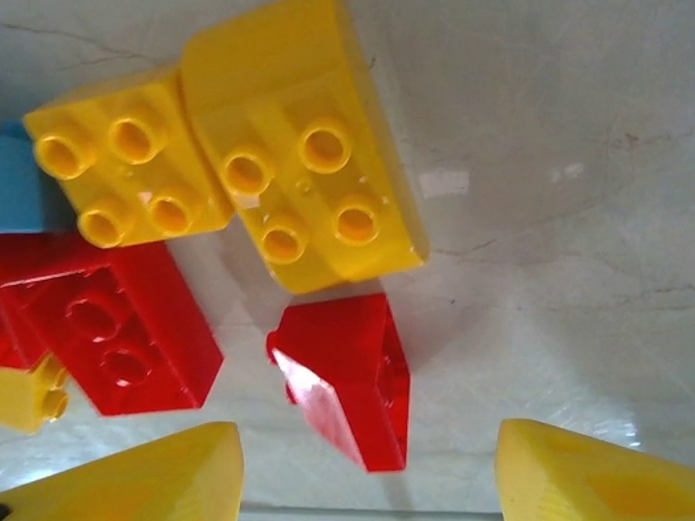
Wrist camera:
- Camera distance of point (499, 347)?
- Its depth is about 5.6 inches.
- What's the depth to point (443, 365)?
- About 5.9 inches.
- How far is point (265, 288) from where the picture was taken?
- Estimated at 5.6 inches.
